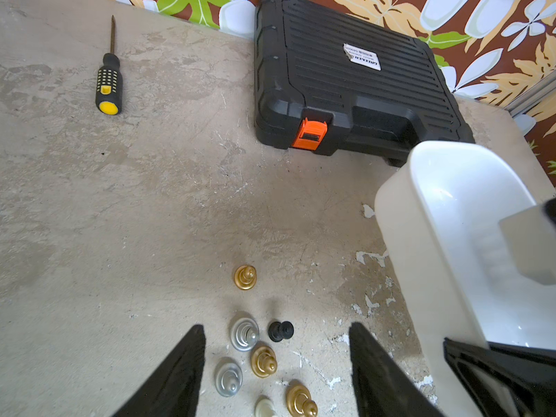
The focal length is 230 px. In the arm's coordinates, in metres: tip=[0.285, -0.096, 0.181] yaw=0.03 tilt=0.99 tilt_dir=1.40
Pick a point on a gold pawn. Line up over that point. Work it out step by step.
Gold pawn: pixel (300, 394)
Going straight down, the gripper lands at: (233, 338)
Offset right in the picture: about 0.069 m
Offset up in the picture: about -0.044 m
Picture right, in the arm's axes = (cos(yaw), sin(yaw)) = (cos(0.03), sin(0.03)) = (1.000, 0.030)
Picture up, in the arm's axes = (-sin(yaw), cos(yaw)) = (-0.030, 1.000)
Move = offset right * picture right + offset up * picture up = 0.069 * (1.000, 0.030) + (-0.044) * (-0.030, 1.000) = (0.070, -0.042) m
New position = tip + move = (0.285, -0.096) + (0.070, -0.042) = (0.355, -0.138) m
Length of the move = sqrt(0.070^2 + (-0.042)^2) = 0.082 m
Lined up already (within 0.02 m)? 0.082 >= 0.02, so no
